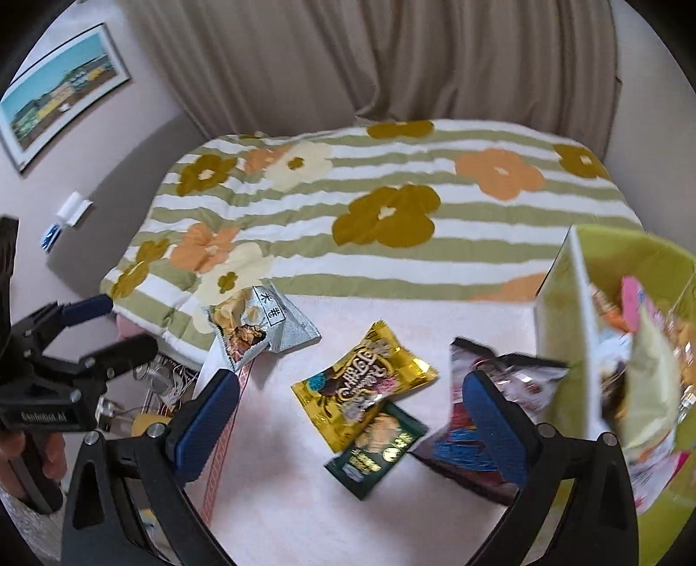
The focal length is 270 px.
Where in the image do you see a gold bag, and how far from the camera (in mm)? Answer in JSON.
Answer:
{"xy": [366, 388], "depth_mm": 229}

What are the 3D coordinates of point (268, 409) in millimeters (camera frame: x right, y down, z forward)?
(-91, 128, 276)

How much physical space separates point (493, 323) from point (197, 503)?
0.424 metres

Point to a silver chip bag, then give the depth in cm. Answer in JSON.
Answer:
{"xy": [261, 327], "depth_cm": 27.7}

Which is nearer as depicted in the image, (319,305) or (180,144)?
(319,305)

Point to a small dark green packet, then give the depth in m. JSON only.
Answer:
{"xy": [374, 449], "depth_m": 0.216}

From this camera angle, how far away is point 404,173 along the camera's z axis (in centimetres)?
72.4

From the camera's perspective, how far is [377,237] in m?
0.615

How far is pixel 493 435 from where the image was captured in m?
0.076

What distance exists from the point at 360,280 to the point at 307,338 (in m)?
0.288

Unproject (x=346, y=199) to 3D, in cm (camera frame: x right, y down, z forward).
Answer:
(-0.4, -27.7, 71.9)

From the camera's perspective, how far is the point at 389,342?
0.831ft

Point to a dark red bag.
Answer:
(457, 453)

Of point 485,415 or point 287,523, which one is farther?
point 287,523

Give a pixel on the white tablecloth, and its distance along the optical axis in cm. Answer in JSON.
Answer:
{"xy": [305, 514], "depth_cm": 20.2}

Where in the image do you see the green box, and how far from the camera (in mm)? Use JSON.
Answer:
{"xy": [566, 331], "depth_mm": 166}

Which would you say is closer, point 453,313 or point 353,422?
point 353,422

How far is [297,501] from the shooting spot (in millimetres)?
213

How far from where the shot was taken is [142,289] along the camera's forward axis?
0.633 m

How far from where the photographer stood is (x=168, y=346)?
639 millimetres

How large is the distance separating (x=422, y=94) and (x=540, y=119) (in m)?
0.568

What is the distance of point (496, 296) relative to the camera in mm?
463

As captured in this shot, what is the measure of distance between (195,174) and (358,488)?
4.035ft
